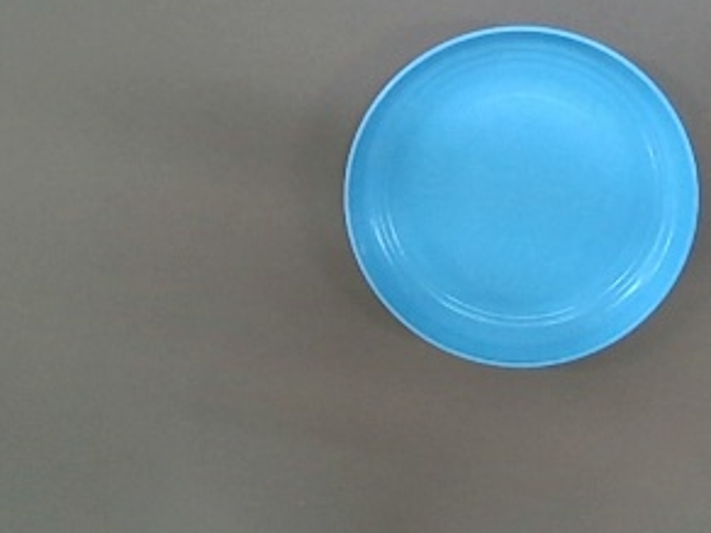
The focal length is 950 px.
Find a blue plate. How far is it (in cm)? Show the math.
Pixel: (522, 176)
Endpoints: (344, 197), (697, 197)
Apparent size = 697 - 344 = 353 px
True size ~ 19.6 cm
Depth = focal length * true size / apparent size = 950 * 19.6 / 353 = 52.7 cm
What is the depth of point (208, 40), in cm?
53.2
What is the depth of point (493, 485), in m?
0.606
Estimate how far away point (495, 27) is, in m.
0.499
